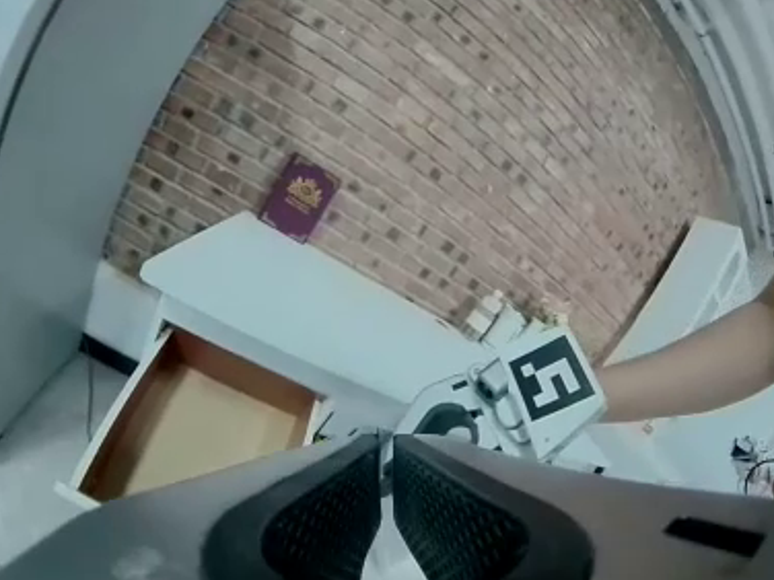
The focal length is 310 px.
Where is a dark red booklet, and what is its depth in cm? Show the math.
Pixel: (305, 188)
Edges: (276, 185), (322, 212)
Apparent size = sqrt((322 - 276)^2 + (212 - 185)^2) = 53 px
True size: about 15.4 cm
Depth = focal length * true size / apparent size = 310 * 15.4 / 53 = 90.1 cm
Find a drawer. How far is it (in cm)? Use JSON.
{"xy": [196, 408], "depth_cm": 48.8}
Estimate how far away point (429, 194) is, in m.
0.98
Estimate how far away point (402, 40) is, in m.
0.79
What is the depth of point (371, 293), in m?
0.92
